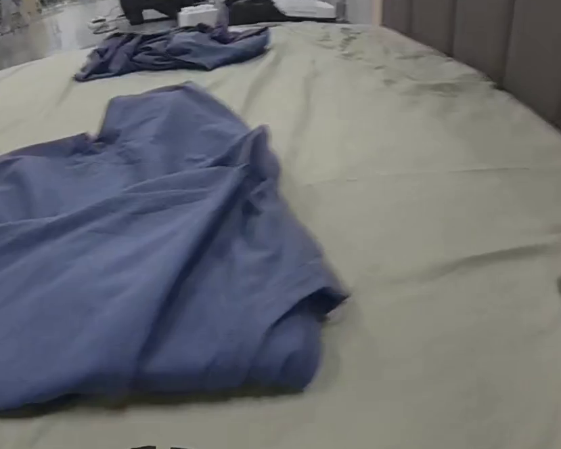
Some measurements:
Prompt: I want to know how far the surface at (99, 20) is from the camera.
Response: approx. 364.1 cm

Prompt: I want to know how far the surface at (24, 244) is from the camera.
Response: approx. 24.0 cm

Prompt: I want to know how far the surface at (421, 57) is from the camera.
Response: approx. 77.9 cm

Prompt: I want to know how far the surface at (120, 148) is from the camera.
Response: approx. 36.2 cm

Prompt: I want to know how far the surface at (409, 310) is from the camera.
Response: approx. 25.1 cm

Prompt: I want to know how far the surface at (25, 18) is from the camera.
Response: approx. 458.2 cm

